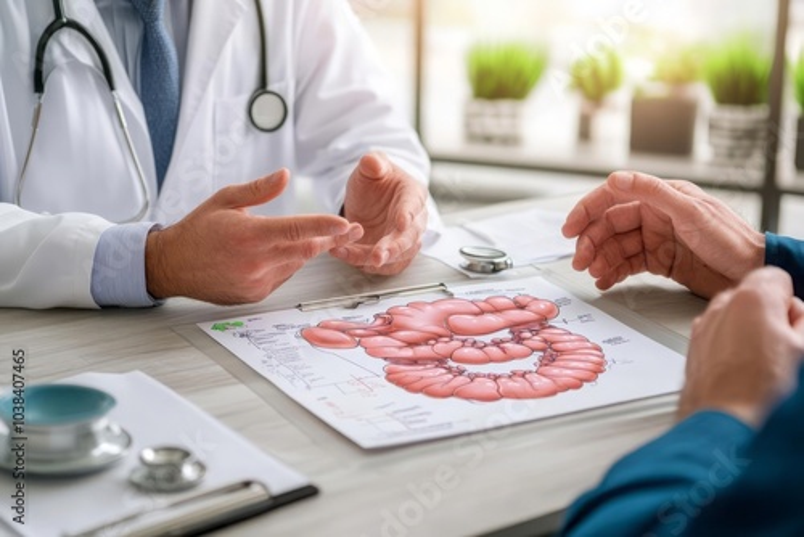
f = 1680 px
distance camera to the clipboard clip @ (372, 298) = 1.45 meters
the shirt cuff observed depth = 1.43 meters
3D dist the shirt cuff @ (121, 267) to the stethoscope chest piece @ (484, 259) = 0.33 meters
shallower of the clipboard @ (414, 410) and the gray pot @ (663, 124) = The clipboard
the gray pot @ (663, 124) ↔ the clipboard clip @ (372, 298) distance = 1.57 meters
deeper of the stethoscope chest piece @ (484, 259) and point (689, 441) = The stethoscope chest piece @ (484, 259)
